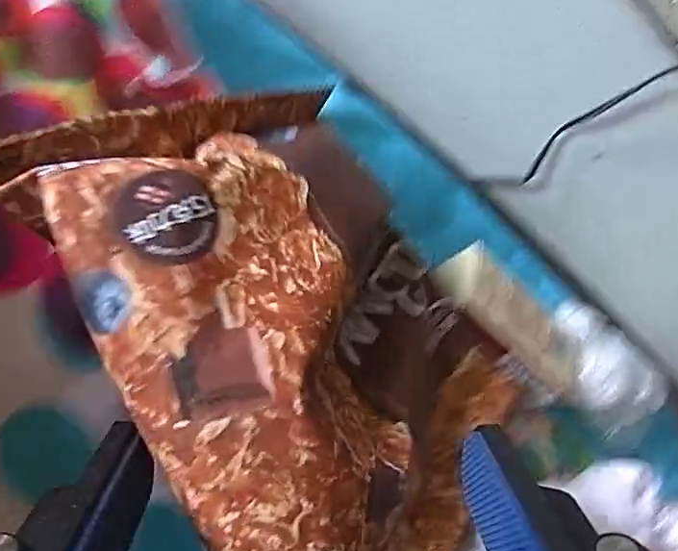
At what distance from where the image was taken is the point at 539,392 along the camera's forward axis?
20.1 centimetres

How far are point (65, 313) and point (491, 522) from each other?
0.344 feet

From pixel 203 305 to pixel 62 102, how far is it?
9.2 cm

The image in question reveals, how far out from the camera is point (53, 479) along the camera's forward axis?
0.113m

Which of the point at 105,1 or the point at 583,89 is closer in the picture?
the point at 105,1

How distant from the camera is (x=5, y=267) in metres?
0.124

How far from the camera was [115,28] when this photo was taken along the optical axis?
6.46 inches

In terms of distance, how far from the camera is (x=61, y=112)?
148mm

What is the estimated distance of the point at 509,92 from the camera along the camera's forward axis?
246mm

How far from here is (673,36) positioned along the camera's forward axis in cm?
19.8

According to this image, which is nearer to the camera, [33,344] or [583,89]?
[33,344]

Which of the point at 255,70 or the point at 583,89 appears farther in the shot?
the point at 583,89

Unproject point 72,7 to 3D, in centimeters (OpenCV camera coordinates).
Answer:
(-8.5, -8.7, 16.2)

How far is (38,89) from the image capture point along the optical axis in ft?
0.481

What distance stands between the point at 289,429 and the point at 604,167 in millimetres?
229

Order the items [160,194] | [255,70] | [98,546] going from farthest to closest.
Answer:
[255,70], [160,194], [98,546]

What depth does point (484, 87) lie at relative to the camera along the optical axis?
24.7 cm

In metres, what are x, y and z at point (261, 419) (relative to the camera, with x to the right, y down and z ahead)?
(-0.013, 0.024, 0.096)

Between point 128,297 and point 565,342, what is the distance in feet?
0.563

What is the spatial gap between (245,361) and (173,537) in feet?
0.193

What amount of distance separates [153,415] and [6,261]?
64 millimetres

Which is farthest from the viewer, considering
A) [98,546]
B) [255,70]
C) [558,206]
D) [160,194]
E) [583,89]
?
[558,206]

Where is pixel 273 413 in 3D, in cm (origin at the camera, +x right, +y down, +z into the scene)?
(-1.1, 2.3, 9.7)
